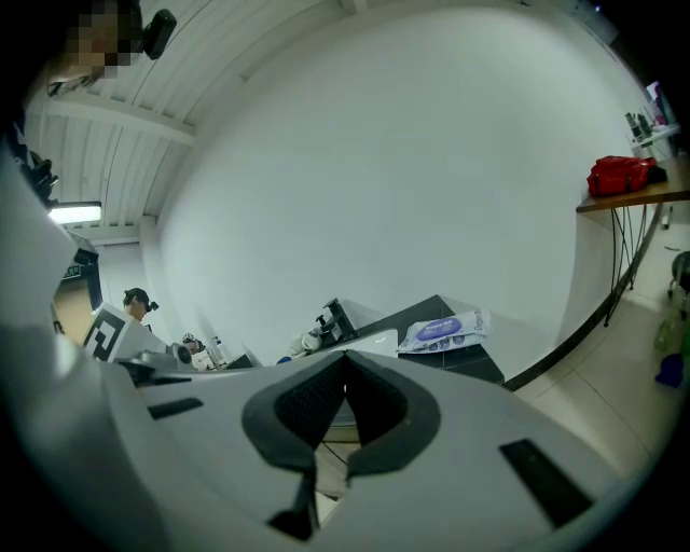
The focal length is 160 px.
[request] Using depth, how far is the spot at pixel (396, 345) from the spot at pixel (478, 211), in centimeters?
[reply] The real-world distance between the spot at pixel (396, 345) and the spot at pixel (478, 211) is approximately 59.9 cm.
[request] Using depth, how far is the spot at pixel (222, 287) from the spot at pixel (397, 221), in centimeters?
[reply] The real-world distance between the spot at pixel (222, 287) and the spot at pixel (397, 221) is approximately 120.6 cm.
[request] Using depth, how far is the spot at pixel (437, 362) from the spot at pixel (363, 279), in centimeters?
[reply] The real-world distance between the spot at pixel (437, 362) and the spot at pixel (363, 279) is approximately 45.5 cm.
